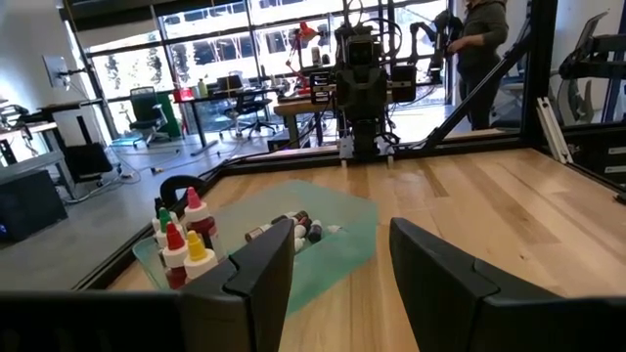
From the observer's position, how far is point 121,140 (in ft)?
14.560

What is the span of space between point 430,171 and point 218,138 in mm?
4354

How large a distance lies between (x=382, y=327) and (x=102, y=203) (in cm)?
384.0

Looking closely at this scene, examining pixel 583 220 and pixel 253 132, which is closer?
pixel 583 220

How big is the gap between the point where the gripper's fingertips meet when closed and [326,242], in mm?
233

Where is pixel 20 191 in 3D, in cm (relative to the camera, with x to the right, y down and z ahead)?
(-256.5, 10.3, 272.7)

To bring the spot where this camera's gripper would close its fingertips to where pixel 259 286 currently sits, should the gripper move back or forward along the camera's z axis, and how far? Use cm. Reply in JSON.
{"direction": "back", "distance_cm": 4.4}

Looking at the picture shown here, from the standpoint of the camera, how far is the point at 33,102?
132.09 inches

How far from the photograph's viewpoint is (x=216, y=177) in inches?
30.33

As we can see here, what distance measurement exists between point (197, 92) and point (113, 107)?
1.263m

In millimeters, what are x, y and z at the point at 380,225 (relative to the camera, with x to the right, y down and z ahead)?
(97, 69, 473)

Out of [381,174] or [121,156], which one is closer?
[381,174]

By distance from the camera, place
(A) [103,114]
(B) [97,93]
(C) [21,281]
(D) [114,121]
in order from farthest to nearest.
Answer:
(D) [114,121] → (A) [103,114] → (B) [97,93] → (C) [21,281]

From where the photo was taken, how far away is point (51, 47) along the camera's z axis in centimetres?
355.9

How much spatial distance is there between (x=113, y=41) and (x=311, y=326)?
5264 mm

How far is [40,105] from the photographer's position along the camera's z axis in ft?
11.189

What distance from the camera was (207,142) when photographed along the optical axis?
15.168 ft

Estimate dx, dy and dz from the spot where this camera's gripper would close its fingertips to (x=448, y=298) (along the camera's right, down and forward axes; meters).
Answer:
(0.018, 0.006, -0.043)

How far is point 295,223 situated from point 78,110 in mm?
4245

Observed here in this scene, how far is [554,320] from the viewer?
4.1 centimetres

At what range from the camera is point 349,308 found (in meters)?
0.325

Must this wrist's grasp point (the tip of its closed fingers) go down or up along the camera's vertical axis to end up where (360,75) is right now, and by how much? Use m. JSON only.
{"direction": "up", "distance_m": 0.201}

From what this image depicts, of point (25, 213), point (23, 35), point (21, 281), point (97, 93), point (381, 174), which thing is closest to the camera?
point (381, 174)

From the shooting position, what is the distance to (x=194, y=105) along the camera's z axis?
4.412m

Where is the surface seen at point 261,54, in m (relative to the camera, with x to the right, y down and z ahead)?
(-0.705, -1.654, 4.181)

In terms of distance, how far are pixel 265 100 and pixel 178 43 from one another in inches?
54.55

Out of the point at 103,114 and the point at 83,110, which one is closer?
the point at 83,110
